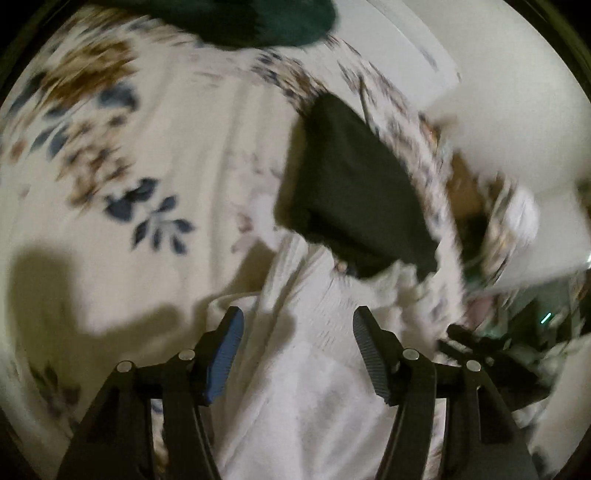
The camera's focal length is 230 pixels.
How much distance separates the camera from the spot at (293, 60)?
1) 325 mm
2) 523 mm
1

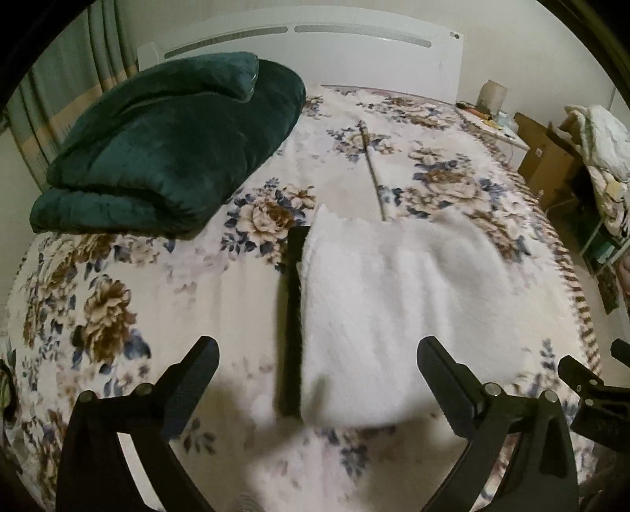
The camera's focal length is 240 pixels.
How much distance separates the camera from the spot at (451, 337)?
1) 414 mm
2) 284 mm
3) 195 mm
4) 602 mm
3

